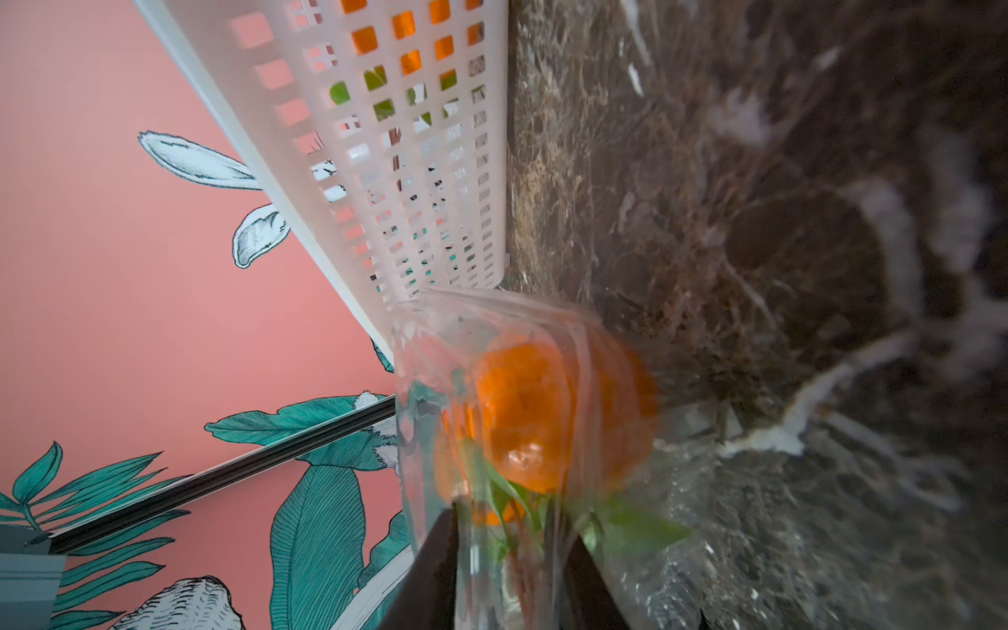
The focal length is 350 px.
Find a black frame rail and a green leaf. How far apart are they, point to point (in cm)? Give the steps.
Black frame rail: pixel (302, 442), depth ≈ 80.3 cm
Green leaf: pixel (316, 536), depth ≈ 71.8 cm
Gap in the image plane ≈ 16.9 cm
Depth gap = 80.3 − 71.8 = 8.5 cm
Distance = √(gap in the image plane² + depth gap²) = √(16.9² + 8.5²) = 18.9 cm
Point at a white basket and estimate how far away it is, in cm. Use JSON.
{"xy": [271, 62], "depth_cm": 9.5}
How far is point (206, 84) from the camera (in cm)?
8.6
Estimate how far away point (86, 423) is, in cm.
56.4
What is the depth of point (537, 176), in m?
0.178
